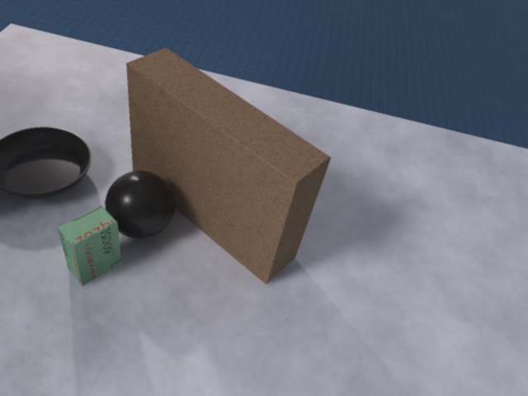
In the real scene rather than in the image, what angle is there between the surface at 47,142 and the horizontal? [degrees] around 49°
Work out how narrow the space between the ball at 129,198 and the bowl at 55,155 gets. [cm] around 3.5 cm
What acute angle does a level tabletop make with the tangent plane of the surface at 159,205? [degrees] around 52°
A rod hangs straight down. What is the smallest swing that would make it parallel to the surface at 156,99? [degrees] around 0°
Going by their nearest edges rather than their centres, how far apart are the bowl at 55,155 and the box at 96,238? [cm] around 5.9 cm
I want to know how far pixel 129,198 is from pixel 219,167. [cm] around 7.5 cm
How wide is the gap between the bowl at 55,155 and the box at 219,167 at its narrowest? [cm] around 3.6 cm
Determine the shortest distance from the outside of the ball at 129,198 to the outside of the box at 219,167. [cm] around 0.6 cm
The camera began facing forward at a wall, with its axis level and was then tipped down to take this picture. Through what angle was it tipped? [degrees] around 46°
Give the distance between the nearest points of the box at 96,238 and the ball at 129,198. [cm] around 0.7 cm
